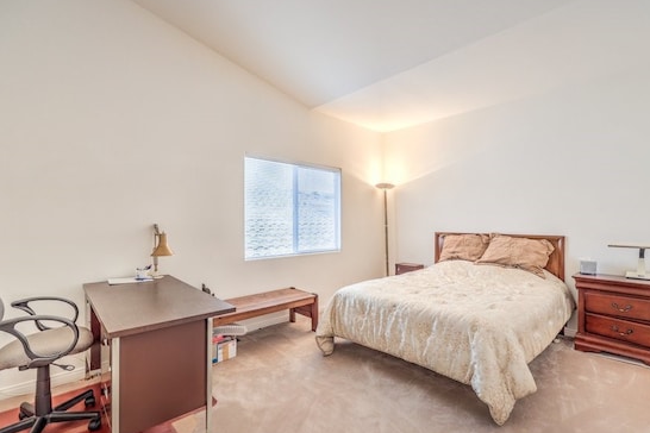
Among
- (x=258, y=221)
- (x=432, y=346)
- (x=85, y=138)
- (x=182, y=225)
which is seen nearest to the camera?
(x=432, y=346)

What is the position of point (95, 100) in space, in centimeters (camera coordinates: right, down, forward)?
(-182, -92, 261)

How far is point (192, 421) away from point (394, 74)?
10.9 ft

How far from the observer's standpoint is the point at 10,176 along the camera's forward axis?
227 centimetres

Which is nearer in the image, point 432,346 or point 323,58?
point 432,346

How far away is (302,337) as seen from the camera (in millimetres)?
3295

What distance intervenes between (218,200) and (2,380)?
202cm

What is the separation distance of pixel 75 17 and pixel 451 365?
3.76m

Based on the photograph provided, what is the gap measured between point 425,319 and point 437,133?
9.86 ft

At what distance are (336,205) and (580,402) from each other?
3.20 metres

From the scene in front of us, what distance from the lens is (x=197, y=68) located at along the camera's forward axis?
3.18 m

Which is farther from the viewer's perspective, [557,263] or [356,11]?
[557,263]

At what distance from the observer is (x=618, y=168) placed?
9.68ft

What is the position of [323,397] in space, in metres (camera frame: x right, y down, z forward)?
(-0.01, 1.24, 2.14)

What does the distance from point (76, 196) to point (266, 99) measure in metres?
2.07

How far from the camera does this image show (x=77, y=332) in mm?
1773

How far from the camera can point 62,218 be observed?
8.05 ft

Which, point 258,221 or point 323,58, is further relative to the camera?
point 258,221

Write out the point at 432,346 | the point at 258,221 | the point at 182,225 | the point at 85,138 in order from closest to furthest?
the point at 432,346
the point at 85,138
the point at 182,225
the point at 258,221

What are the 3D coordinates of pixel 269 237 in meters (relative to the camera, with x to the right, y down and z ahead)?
(-0.64, 0.25, 3.75)

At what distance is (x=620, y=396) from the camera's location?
6.78 ft

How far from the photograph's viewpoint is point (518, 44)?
8.58 ft

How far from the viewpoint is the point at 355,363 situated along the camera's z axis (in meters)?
2.66
